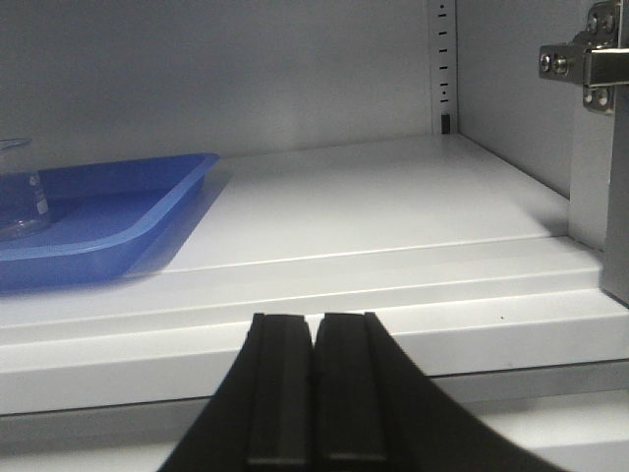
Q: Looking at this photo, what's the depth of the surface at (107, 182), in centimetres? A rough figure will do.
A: 52
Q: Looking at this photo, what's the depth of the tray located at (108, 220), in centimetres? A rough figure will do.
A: 42
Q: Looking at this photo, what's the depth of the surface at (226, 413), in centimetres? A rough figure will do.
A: 8
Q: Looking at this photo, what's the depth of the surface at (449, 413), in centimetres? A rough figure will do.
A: 7
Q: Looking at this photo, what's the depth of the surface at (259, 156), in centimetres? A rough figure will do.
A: 62
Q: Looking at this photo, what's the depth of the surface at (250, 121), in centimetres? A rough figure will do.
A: 64
